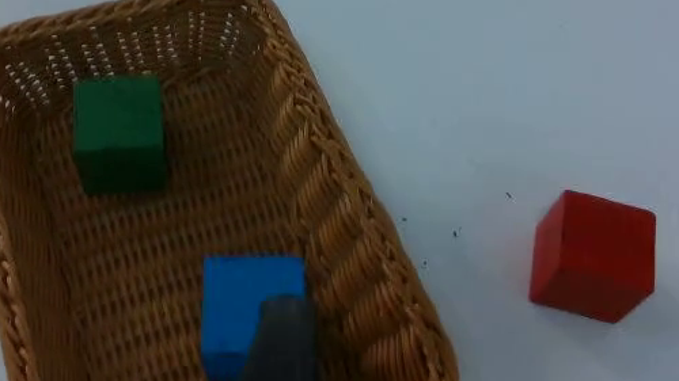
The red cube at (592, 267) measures 6.4 cm across.
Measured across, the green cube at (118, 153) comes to 4.8 cm.
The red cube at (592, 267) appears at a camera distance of 42.8 cm.
